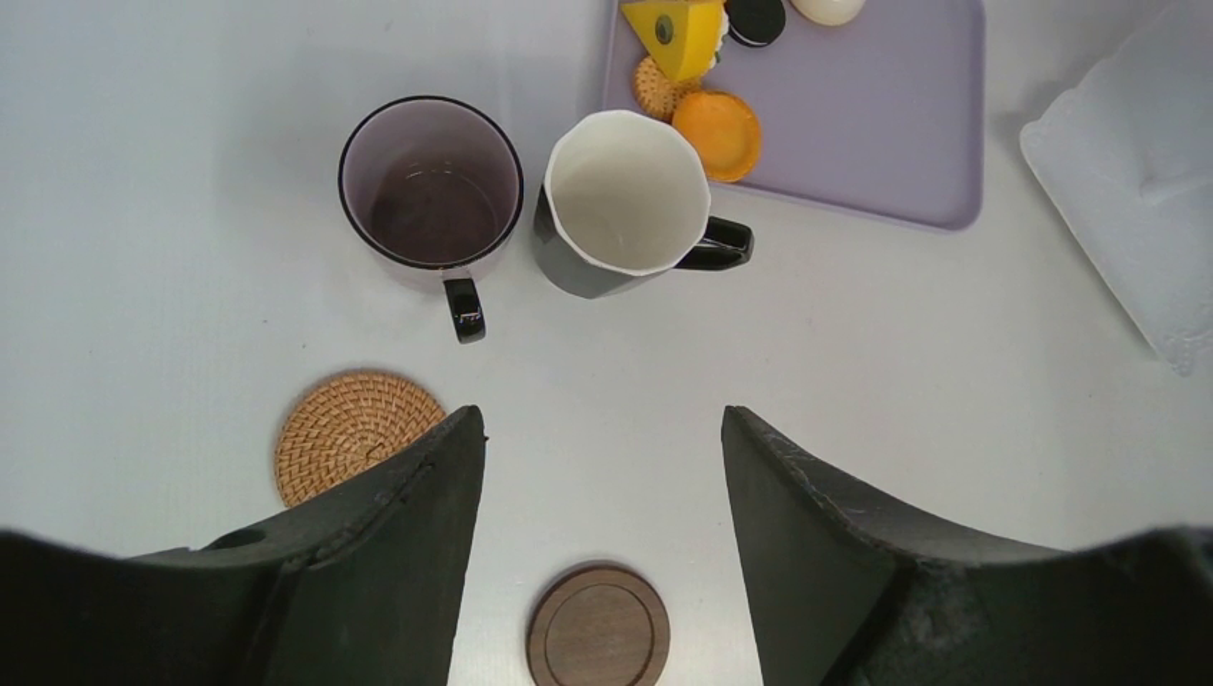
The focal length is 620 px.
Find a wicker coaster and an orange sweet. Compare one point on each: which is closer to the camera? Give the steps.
Wicker coaster: at (368, 413), depth ~ 35.9 cm
Orange sweet: at (718, 125), depth ~ 40.8 cm
Comparison: 35.9 < 40.8
Closer to the camera: wicker coaster
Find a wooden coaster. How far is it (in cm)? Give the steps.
Location: (600, 622)
Opposite edges: (531, 625), (668, 625)
Apparent size = 668 - 531 = 137 px
Physical size ~ 8.7 cm
Depth = focal length * physical size / apparent size = 620 * 8.7 / 137 = 39.4 cm
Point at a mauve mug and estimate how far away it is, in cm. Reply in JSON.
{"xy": [431, 170], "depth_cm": 37.4}
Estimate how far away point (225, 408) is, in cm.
34.4
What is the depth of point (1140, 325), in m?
0.50
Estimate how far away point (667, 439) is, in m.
0.41
